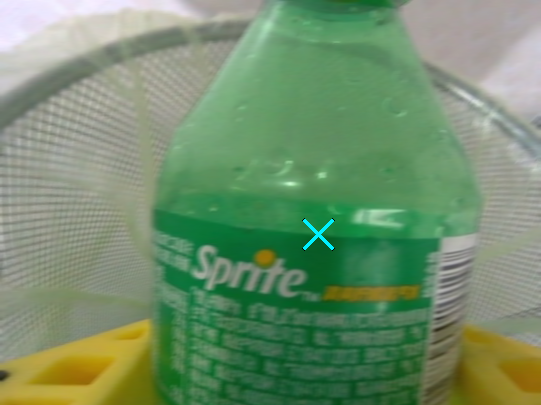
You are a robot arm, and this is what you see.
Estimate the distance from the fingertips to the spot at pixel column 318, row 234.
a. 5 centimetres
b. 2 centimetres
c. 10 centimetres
a
